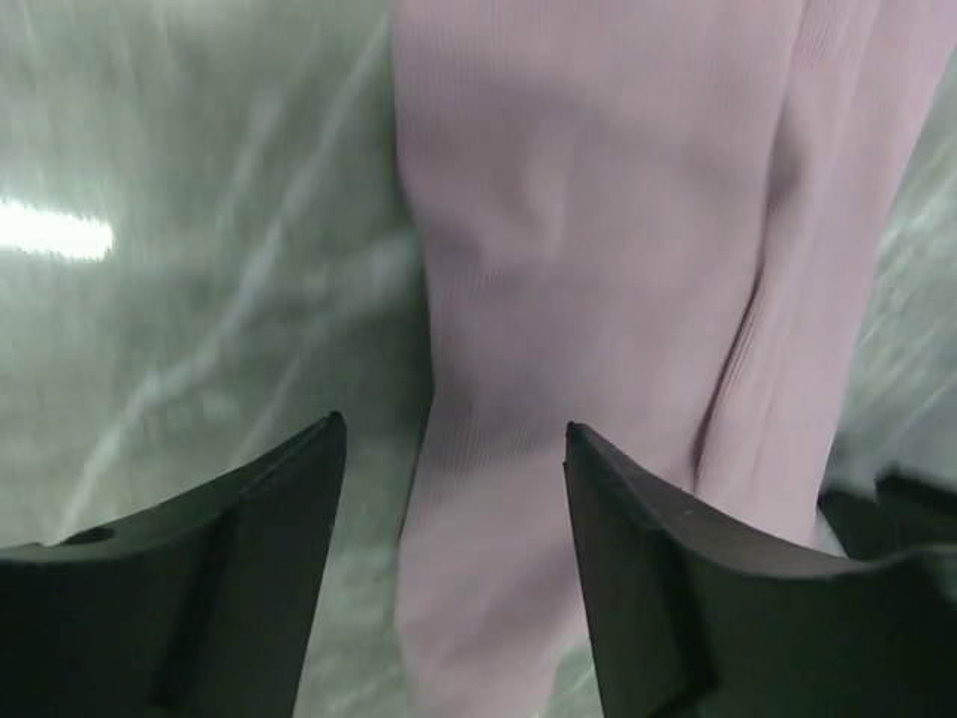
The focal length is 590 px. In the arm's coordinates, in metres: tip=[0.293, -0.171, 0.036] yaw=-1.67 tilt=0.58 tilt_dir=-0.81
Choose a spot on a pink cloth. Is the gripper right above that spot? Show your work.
Pink cloth: at (652, 183)
Going straight down, the gripper lands at: (422, 388)
Error right in the picture ≈ 0.069 m
Error up in the picture ≈ 0.054 m
Picture right, in the arm's axes = (cos(yaw), sin(yaw)) = (cos(-1.67), sin(-1.67)) = (-0.099, -0.995)
Picture up, in the arm's axes = (-sin(yaw), cos(yaw)) = (0.995, -0.099)
Move = error right × picture right + error up × picture up = 0.069 × (-0.099, -0.995) + 0.054 × (0.995, -0.099) = (0.047, -0.074) m
Target = tip + move = (0.293, -0.171) + (0.047, -0.074) = (0.340, -0.245) m
Distance to move = √(0.047² + (-0.074)²) = 0.088 m
Lined up (within 0.02 m)? 0.088 ≥ 0.02, so no
